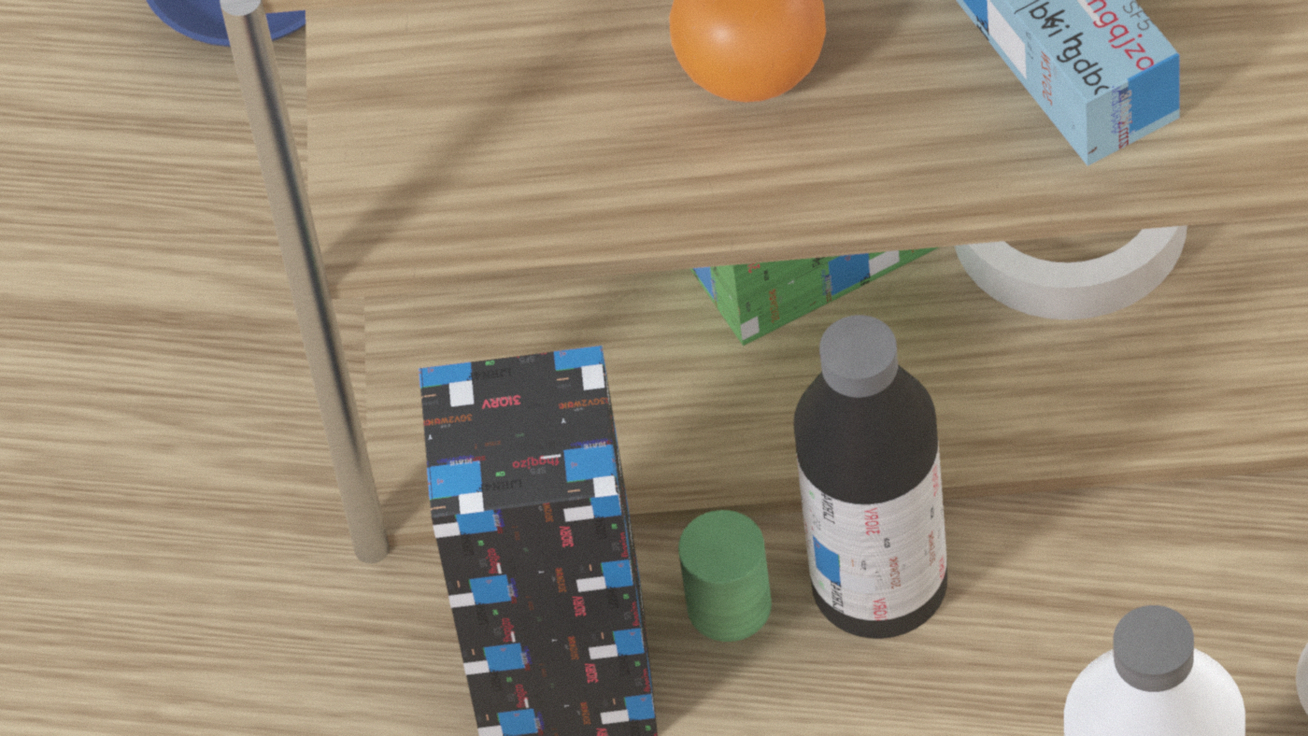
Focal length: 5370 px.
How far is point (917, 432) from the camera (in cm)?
212.2
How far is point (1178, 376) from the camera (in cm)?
227.1
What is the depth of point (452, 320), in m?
2.318
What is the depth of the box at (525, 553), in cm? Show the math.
Physical size ≈ 7.5 cm
Edges: (442, 567), (633, 536)
Size in the image = sqrt((633 - 442)^2 + (567 - 536)^2) = 193 px
Depth = focal length * physical size / size in the image = 5370 * 7.5 / 193 = 208.7 cm
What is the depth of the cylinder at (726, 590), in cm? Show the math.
Physical size ≈ 5.7 cm
Edges: (716, 511), (733, 641)
Size in the image = sqrt((733 - 716)^2 + (641 - 511)^2) = 131 px
Depth = focal length * physical size / size in the image = 5370 * 5.7 / 131 = 233.7 cm
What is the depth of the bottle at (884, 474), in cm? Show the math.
Physical size ≈ 5.6 cm
Edges: (800, 484), (939, 469)
Size in the image = sqrt((939 - 800)^2 + (484 - 469)^2) = 140 px
Depth = focal length * physical size / size in the image = 5370 * 5.6 / 140 = 214.8 cm
